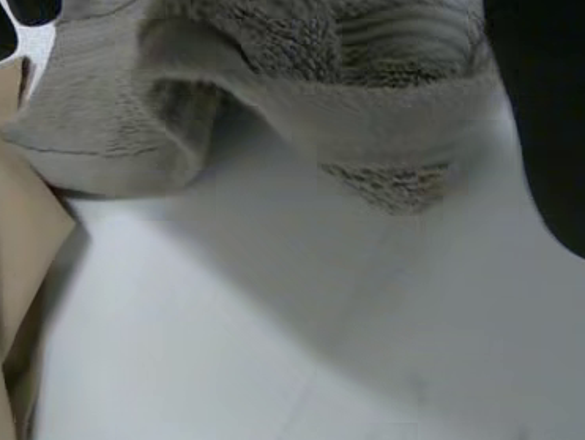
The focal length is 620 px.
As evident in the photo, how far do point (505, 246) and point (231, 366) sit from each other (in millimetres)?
83

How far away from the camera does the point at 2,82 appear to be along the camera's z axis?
13.07 inches

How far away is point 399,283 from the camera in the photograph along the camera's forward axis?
6.19 inches

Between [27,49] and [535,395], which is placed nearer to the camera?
[535,395]

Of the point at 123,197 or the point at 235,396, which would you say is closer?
the point at 235,396

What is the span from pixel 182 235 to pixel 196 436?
67 millimetres

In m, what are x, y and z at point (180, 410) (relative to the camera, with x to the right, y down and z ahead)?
(-0.034, 0.058, 0.187)

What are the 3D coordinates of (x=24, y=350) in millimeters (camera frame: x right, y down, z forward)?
(-105, 52, 234)

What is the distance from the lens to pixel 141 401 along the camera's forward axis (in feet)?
0.649

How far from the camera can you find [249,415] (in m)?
0.172

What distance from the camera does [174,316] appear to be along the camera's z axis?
20.2 cm

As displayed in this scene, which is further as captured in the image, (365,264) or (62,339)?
(62,339)

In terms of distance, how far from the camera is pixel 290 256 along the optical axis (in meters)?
0.180

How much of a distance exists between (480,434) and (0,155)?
180mm

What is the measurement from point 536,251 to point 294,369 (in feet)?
0.221

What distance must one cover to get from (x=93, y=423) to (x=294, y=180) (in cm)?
10.8

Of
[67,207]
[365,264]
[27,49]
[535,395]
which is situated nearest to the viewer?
[535,395]

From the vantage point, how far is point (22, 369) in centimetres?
23.3

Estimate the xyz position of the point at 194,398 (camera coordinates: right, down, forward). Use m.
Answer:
(-0.030, 0.054, 0.186)

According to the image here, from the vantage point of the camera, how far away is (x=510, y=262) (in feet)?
0.474

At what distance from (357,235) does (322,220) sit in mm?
13

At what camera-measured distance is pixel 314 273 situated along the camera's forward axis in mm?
173

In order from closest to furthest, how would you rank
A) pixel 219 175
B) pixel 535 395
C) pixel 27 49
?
pixel 535 395 < pixel 219 175 < pixel 27 49
